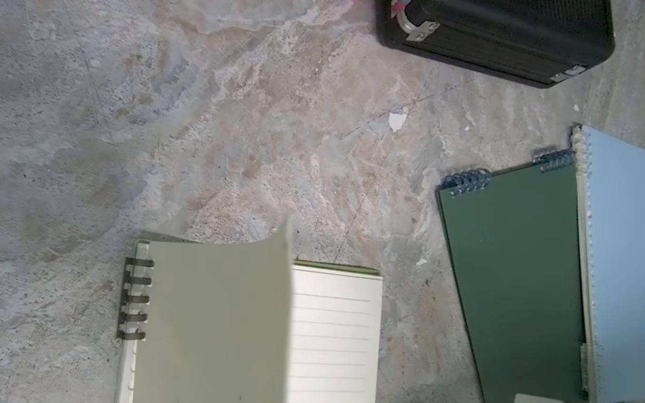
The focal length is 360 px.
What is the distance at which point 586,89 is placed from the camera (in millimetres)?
461

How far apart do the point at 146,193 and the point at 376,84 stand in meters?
0.20

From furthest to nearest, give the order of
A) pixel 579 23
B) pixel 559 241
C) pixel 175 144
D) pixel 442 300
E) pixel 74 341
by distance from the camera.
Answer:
pixel 559 241
pixel 579 23
pixel 442 300
pixel 175 144
pixel 74 341

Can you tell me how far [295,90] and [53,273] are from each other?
20.0cm

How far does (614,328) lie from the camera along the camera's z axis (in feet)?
1.33

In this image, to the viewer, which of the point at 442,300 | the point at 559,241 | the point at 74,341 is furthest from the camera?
the point at 559,241

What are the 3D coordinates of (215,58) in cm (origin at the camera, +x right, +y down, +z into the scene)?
(-7.6, -9.2, 25.1)

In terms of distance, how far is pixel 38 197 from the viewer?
0.18 meters

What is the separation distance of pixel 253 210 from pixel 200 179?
4.1cm

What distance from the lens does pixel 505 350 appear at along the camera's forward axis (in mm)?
339

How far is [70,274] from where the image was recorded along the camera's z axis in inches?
7.20

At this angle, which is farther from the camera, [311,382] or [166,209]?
[311,382]

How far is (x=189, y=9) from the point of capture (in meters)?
0.25

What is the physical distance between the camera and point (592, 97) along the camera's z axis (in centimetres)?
46.5

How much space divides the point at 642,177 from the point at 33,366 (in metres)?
0.61

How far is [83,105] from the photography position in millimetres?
203

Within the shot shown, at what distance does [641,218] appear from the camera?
46.2cm

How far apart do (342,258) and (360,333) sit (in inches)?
2.17

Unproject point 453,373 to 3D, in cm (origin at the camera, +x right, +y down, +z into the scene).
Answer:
(10.8, 13.9, 31.0)

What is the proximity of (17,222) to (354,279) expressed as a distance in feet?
0.73

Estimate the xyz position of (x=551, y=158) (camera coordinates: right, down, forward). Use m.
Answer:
(0.224, -0.036, 0.405)

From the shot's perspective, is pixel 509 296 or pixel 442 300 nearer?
pixel 442 300
